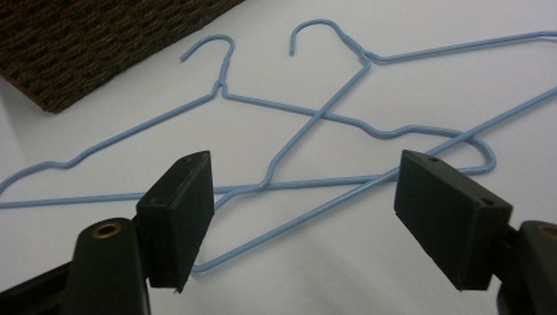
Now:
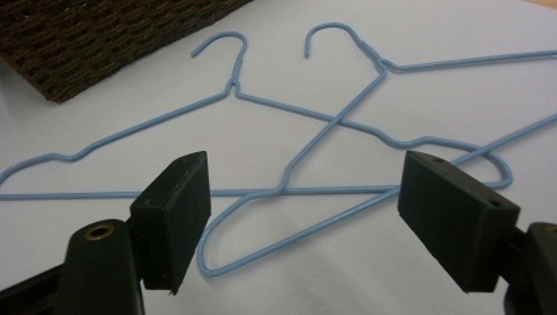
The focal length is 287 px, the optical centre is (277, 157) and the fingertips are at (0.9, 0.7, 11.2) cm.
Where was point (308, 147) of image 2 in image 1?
[291, 141]
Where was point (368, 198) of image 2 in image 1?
[350, 189]
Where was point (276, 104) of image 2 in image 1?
[262, 102]
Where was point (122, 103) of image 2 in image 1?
[115, 109]
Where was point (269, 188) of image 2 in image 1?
[253, 184]
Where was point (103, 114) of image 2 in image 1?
[96, 122]
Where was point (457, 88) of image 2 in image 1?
[441, 75]
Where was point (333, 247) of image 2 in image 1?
[318, 238]
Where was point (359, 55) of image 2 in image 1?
[343, 49]
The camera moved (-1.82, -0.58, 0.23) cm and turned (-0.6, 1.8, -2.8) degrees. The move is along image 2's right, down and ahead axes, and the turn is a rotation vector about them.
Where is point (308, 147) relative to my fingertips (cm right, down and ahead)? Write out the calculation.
In image 1: (291, 141)
Lens distortion: small
With the camera's turn undone = (291, 141) rotated by (0.6, -1.8, 2.8) degrees = (283, 138)
Disparity in x = 283 - 308 = -25 px
Pixels from centre = 283 - 277 = 6 px
Depth = (focal length * move right - pixels from centre * move ahead) / disparity = (287 * (-1.82) - 6 * 0.23) / (-25) = (-522.34 - 1.38) / (-25) = -523.72 / (-25) = 20.9 cm
Right of the camera = (x - centre x) * depth / focal length = (308 - 277) * 20.9 / 287 = 2.3 cm
Down from the camera = (y - centre y) * depth / focal length = (147 - 157) * 20.9 / 287 = -0.7 cm
From the fingertips = (right, down, depth) - fingertips = (2.3, -0.7, 20.9) - (0.9, 0.7, 11.2) = (1.4, -1.4, 9.7) cm
Between the fingers? no
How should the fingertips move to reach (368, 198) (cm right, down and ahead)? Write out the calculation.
In image 1: (350, 189)
Lens distortion: small
With the camera's turn undone = (350, 189) rotated by (0.6, -1.8, 2.8) degrees = (339, 189)
Disparity in x = 339 - 368 = -29 px
Pixels from centre = 339 - 277 = 62 px
Depth = (focal length * move right - pixels from centre * move ahead) / disparity = (287 * (-1.82) - 62 * 0.23) / (-29) = (-522.34 - 14.26) / (-29) = -536.6 / (-29) = 18.5 cm
Right of the camera = (x - centre x) * depth / focal length = (368 - 277) * 18.5 / 287 = 5.9 cm
Down from the camera = (y - centre y) * depth / focal length = (198 - 157) * 18.5 / 287 = 2.6 cm
From the fingertips = (right, down, depth) - fingertips = (5.9, 2.6, 18.5) - (0.9, 0.7, 11.2) = (5.0, 1.9, 7.3) cm
Between the fingers? no
